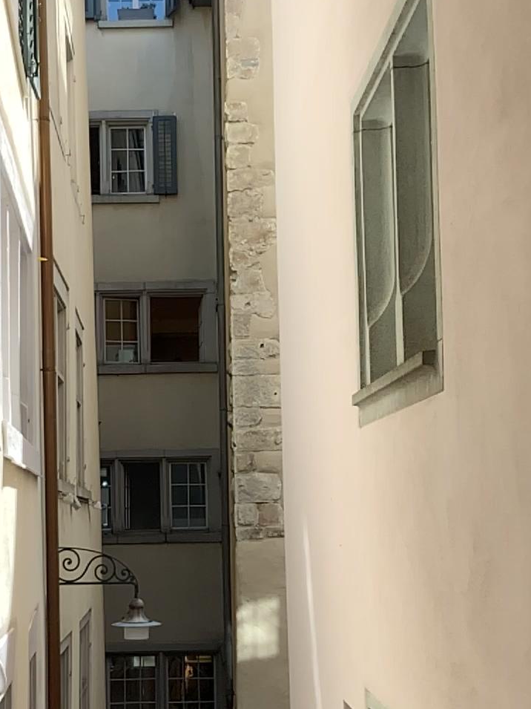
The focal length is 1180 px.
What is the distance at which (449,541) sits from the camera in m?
3.66

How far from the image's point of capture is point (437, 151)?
3770mm

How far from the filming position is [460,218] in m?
3.50

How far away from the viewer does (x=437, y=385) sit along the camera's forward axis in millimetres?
3825

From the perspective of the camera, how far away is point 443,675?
371 cm
